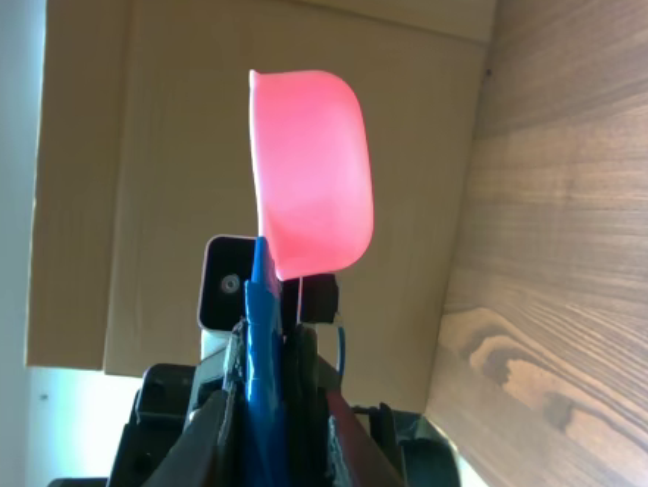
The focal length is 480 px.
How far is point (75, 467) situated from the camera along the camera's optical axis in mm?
2121

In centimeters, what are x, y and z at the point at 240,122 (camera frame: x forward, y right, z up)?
(78.5, -14.2, 20.1)

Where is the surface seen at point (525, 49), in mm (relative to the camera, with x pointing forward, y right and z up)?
(751, 304, 296)

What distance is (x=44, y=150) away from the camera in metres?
0.734

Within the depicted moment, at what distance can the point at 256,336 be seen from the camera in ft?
0.322

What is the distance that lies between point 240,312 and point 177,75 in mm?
668

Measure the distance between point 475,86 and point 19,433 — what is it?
2335 millimetres

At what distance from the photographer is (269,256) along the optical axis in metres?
0.119

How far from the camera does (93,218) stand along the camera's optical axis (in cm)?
76.3

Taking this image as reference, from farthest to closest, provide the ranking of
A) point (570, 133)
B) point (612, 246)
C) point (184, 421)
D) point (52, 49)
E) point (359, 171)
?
1. point (52, 49)
2. point (570, 133)
3. point (612, 246)
4. point (184, 421)
5. point (359, 171)

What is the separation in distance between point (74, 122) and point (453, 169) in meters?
0.651

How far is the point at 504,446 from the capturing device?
69.0 cm

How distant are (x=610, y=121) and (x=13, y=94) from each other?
206.6 centimetres

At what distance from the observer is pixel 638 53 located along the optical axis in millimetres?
549

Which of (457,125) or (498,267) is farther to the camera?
(457,125)

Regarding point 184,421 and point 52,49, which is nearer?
point 184,421

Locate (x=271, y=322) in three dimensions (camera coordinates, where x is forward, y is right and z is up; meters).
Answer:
(0.101, -0.012, -0.017)

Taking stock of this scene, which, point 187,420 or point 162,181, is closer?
point 187,420

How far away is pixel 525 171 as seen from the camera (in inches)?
28.14

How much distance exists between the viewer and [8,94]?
1806 millimetres

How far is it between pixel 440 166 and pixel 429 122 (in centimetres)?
7.9

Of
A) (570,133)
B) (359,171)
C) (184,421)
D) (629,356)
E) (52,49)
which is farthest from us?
(52,49)

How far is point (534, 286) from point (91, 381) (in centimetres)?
201.3
